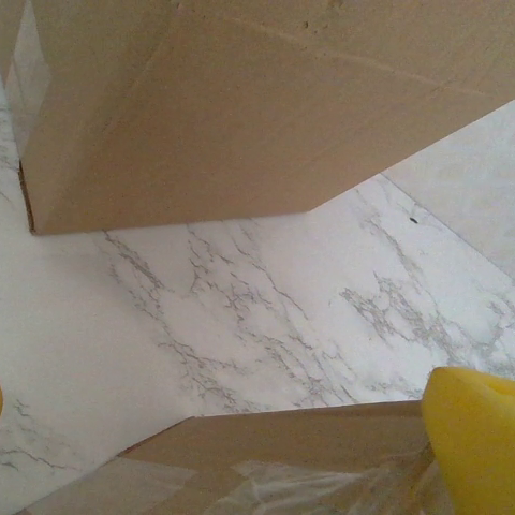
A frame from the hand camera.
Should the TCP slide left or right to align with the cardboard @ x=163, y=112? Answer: left
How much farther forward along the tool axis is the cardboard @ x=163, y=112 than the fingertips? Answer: 80 millimeters
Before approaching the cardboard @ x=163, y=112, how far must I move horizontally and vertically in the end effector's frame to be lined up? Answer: 17 millimeters left and 45 millimeters up
